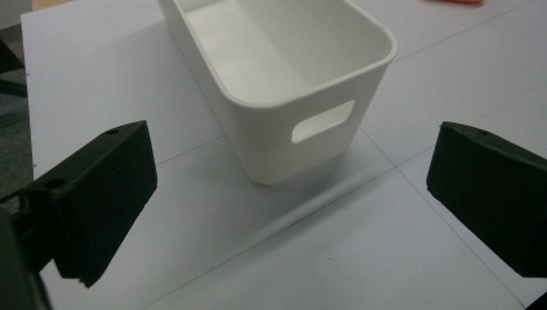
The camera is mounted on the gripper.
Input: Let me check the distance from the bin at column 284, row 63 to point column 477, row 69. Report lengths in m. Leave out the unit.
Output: 0.186
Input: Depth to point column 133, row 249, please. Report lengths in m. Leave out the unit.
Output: 0.185
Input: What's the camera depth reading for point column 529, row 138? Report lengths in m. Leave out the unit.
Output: 0.222
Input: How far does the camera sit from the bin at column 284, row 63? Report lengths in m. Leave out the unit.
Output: 0.273
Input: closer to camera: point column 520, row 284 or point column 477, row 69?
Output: point column 520, row 284
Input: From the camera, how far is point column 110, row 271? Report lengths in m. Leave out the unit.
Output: 0.178
